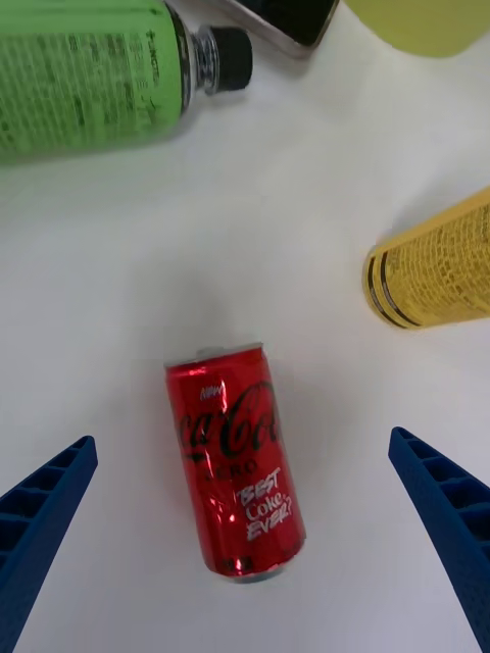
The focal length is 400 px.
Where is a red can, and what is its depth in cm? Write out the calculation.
Position in the image: (238, 464)
Endpoints: (185, 476), (285, 454)
Apparent size = sqrt((285 - 185)^2 + (476 - 454)^2) = 102 px
True size: about 4.8 cm
Distance from the camera = focal length * true size / apparent size = 400 * 4.8 / 102 = 18.8 cm
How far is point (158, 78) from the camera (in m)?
0.185
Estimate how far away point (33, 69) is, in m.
0.165
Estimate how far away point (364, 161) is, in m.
0.279
